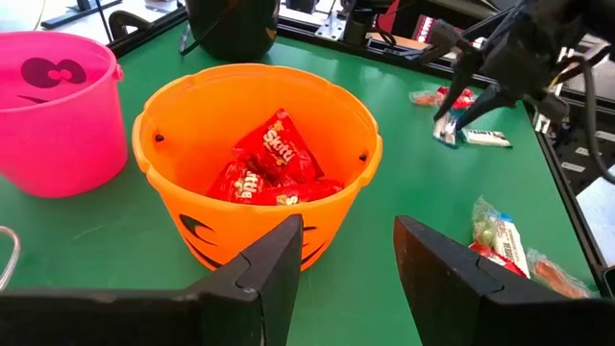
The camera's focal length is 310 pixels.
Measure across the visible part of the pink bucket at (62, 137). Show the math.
Real span: about 16.7 cm
Edges: (63, 34), (63, 196)
Apparent span = 196 - 34 = 162 px
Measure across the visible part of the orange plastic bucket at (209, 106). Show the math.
Real span: about 14.6 cm
Edges: (139, 166), (377, 166)
Apparent span = 377 - 139 = 238 px
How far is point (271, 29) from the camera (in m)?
0.539
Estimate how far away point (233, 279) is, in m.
0.063
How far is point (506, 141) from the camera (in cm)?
48.8
